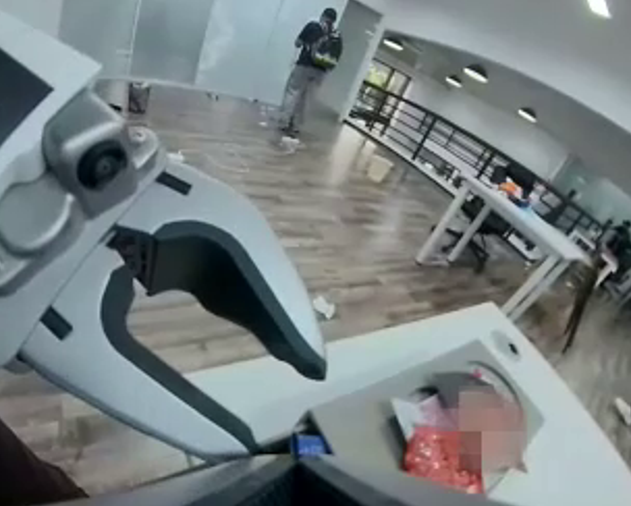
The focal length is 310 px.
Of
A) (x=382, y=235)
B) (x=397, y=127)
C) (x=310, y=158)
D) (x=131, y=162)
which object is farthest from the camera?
(x=397, y=127)

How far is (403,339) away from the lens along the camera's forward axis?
384mm

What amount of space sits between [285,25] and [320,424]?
232.29 inches

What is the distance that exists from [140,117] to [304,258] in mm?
2437

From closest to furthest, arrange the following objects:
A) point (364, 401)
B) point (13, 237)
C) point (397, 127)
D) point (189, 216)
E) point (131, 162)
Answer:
point (13, 237), point (131, 162), point (189, 216), point (364, 401), point (397, 127)

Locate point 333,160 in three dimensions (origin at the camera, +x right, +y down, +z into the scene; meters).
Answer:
(0.211, -1.097, 3.701)

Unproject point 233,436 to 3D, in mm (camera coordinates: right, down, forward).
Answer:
(-30, 66, 98)

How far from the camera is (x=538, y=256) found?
3.81 m

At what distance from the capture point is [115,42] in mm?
3681

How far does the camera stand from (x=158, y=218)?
0.370 ft

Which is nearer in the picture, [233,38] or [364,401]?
[364,401]

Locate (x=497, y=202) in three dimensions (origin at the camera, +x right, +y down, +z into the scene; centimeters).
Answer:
(113.9, -34.4, 184.6)

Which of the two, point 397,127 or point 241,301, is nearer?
point 241,301

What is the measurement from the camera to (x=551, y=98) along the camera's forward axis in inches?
170.29

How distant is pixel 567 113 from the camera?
4.18 meters

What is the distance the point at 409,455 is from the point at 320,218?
2200 mm

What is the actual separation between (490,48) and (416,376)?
542.7 centimetres

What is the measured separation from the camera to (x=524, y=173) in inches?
108.29

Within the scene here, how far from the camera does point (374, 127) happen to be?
19.278 feet

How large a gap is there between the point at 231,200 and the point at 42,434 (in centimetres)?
105.0

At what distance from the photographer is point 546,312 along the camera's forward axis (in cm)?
269.2

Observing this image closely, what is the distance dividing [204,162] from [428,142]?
4.32 metres

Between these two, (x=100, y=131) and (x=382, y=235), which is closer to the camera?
(x=100, y=131)
